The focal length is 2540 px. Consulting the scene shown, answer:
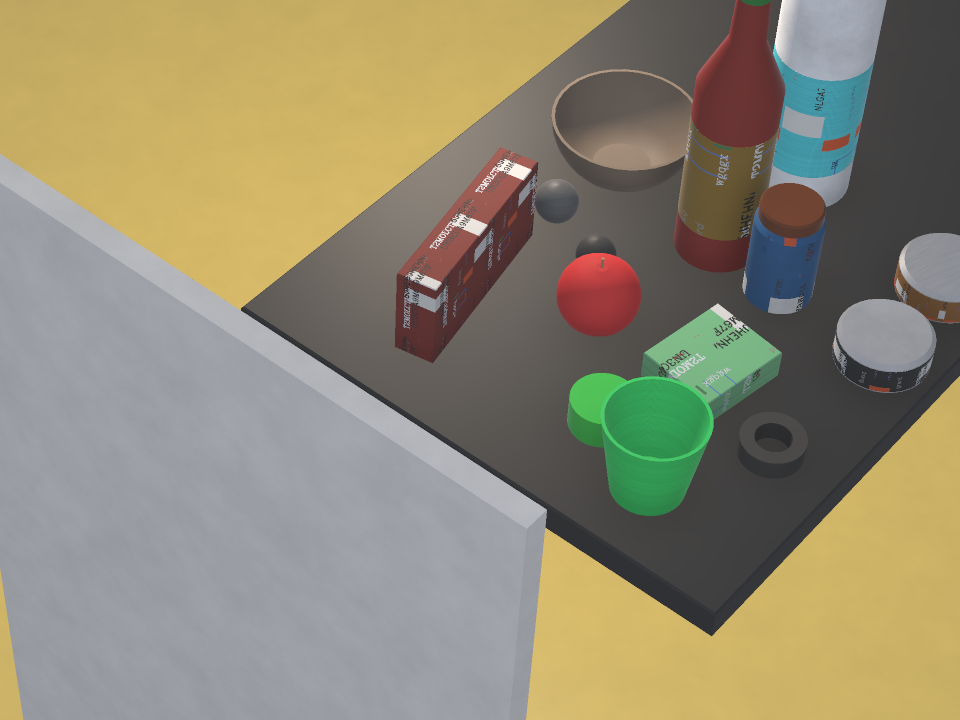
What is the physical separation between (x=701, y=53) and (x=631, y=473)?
23.32 inches

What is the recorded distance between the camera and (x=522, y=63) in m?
3.533

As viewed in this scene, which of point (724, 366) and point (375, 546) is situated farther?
point (724, 366)

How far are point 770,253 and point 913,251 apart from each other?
149 millimetres

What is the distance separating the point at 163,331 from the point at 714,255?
0.679 m

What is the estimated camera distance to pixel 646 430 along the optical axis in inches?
81.86

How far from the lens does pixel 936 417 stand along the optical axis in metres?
3.118

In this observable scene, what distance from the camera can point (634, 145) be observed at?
2353 millimetres

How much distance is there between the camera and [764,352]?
2.147 metres

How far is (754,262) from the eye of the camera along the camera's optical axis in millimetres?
2187

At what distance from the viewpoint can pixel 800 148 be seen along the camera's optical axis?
2257 millimetres

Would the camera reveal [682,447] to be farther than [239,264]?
No

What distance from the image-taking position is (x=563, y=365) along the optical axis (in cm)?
216.7

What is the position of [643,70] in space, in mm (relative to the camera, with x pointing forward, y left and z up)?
(2431, -156, 277)

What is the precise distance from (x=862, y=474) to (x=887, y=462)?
953mm

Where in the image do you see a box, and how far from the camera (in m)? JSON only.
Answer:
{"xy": [715, 359], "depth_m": 2.139}

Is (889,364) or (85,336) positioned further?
(889,364)

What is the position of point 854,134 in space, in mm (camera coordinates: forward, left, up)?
(2265, -334, 201)
